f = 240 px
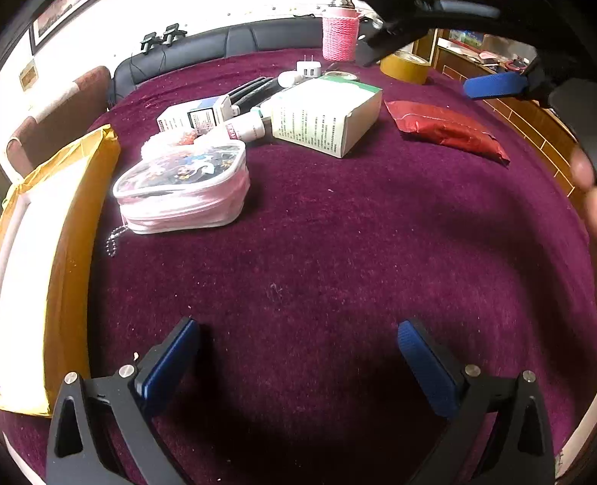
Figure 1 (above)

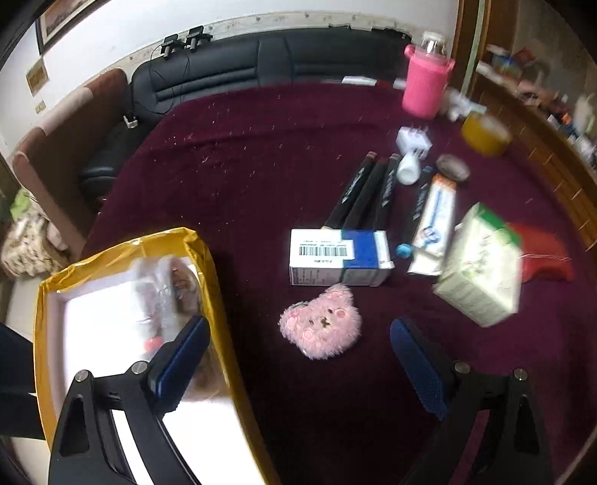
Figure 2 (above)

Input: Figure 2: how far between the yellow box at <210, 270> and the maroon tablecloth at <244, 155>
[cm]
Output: approx. 19.6 centimetres
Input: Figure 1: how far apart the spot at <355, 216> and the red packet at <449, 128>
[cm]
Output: approx. 16.6 centimetres
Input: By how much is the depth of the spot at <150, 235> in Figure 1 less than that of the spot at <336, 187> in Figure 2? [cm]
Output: 13.6 centimetres
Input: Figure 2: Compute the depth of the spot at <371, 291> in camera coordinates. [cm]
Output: approx. 19.3 centimetres
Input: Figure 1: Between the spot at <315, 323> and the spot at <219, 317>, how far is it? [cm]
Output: approx. 4.5 centimetres
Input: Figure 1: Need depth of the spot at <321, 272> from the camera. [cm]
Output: approx. 11.4 centimetres
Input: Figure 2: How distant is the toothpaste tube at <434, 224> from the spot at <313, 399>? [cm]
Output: approx. 19.6 centimetres
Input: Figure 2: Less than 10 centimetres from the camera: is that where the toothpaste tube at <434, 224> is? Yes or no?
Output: no
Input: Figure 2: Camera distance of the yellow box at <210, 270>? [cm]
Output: approx. 17.8 centimetres
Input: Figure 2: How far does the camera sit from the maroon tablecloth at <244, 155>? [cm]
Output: approx. 31.0 centimetres
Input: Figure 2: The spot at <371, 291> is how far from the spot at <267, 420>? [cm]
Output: approx. 13.7 centimetres
